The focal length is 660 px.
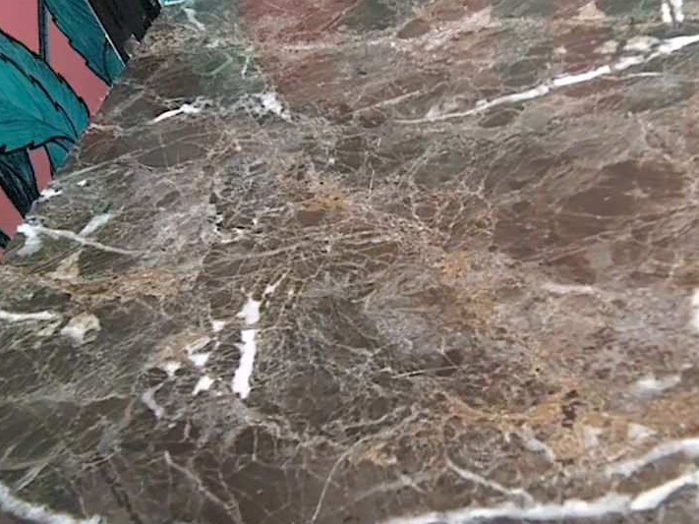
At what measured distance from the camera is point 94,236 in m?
0.296

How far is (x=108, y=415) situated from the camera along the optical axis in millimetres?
228

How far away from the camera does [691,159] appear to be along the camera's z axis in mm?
224

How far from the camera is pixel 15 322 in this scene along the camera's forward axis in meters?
0.273

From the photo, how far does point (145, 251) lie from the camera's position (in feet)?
0.920

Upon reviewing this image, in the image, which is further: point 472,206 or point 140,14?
point 140,14

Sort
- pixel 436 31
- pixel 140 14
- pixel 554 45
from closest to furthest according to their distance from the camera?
pixel 554 45 → pixel 436 31 → pixel 140 14

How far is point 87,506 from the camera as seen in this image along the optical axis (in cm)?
20.7

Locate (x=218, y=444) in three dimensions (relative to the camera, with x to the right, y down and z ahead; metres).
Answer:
(-0.038, 0.053, 0.207)

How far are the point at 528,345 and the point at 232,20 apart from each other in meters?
0.272

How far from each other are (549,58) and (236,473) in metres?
0.207

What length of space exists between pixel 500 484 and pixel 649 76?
17.6cm

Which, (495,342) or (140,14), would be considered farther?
(140,14)

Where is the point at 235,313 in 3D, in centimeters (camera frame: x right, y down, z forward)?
(-3.8, 1.8, 24.2)

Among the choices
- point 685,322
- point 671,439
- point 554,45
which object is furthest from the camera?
point 554,45

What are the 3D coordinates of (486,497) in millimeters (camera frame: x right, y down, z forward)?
(37, 59, 169)

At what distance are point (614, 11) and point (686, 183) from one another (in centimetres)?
11.4

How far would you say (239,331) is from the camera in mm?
236

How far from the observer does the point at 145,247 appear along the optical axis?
0.281 m

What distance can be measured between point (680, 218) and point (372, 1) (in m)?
0.216

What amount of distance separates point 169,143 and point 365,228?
0.407ft

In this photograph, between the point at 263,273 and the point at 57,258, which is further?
the point at 57,258

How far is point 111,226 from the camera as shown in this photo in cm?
29.7
